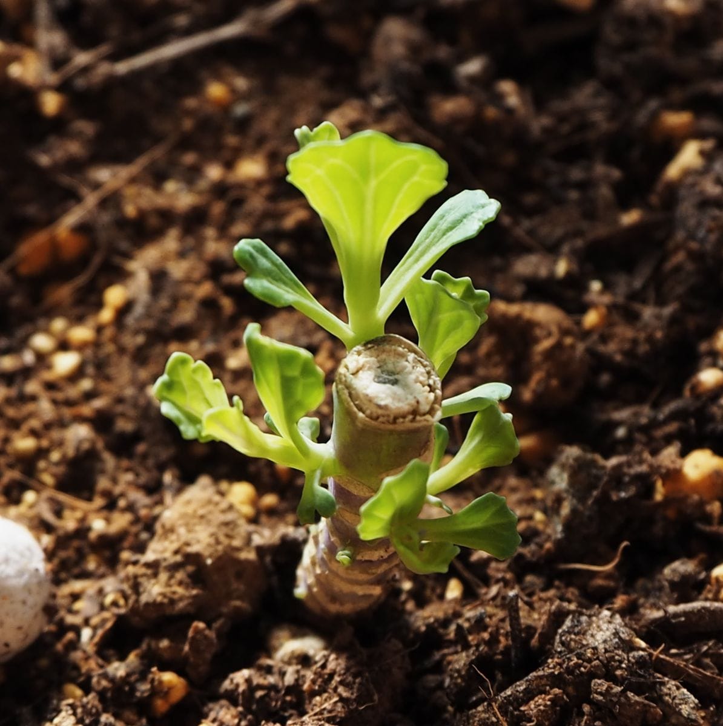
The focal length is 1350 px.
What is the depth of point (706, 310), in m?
0.263
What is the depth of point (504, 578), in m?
0.229
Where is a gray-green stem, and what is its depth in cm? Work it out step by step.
Pixel: (366, 457)
Opposite edges: (331, 616), (401, 337)
Apparent span = sqrt((401 - 331)^2 + (616 - 337)^2) = 288 px
Actual span ≈ 4.0 cm
Distance = focal length * actual span / apparent span = 1350 * 4.0 / 288 = 18.8 cm
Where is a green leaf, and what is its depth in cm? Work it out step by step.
Pixel: (364, 206)
Opposite edges: (358, 341), (368, 130)
Apparent span = sqrt((368 - 358)^2 + (341 - 130)^2) = 211 px
Actual span ≈ 2.7 cm
Distance = focal length * actual span / apparent span = 1350 * 2.7 / 211 = 17.3 cm
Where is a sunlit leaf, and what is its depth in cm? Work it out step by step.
Pixel: (436, 242)
Opposite edges: (378, 316), (484, 193)
Apparent span = sqrt((484 - 378)^2 + (316 - 193)^2) = 162 px
Actual span ≈ 2.2 cm
Distance = focal length * actual span / apparent span = 1350 * 2.2 / 162 = 18.3 cm
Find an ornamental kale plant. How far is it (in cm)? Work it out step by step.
Pixel: (368, 376)
Opposite edges: (361, 133), (372, 605)
Apparent span = sqrt((372 - 361)^2 + (605 - 133)^2) = 472 px
Actual span ≈ 6.6 cm
Distance = focal length * actual span / apparent span = 1350 * 6.6 / 472 = 18.9 cm
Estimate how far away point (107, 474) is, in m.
0.262
